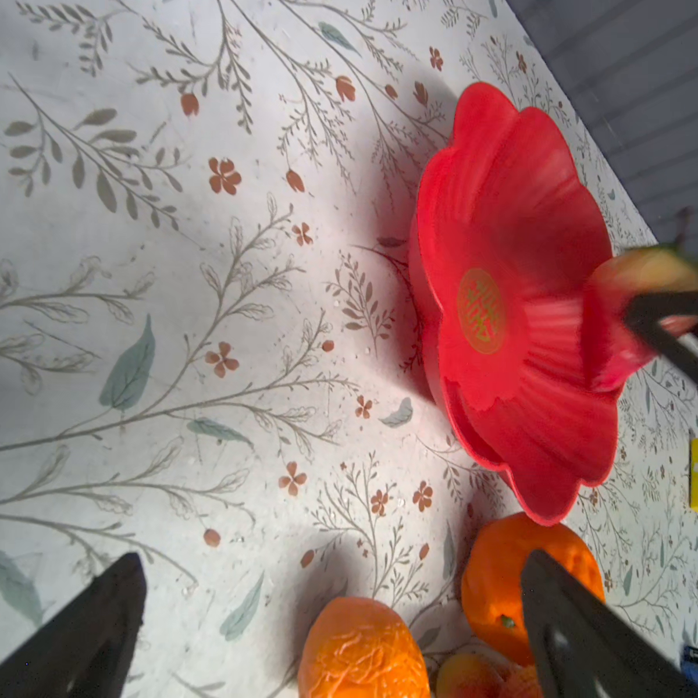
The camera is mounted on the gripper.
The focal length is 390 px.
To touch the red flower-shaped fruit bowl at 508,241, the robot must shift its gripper 0.15 m to the right, 0.02 m up and 0.26 m forward.
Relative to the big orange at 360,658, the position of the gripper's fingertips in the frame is higher.
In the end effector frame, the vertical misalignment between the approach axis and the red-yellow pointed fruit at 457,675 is 0.16 m down.
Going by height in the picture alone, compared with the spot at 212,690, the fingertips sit higher.
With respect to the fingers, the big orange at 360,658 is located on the right.
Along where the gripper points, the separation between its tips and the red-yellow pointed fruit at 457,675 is 0.06 m.
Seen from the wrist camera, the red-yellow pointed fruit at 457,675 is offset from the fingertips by 0.07 m to the right.
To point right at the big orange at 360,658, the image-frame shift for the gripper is down.
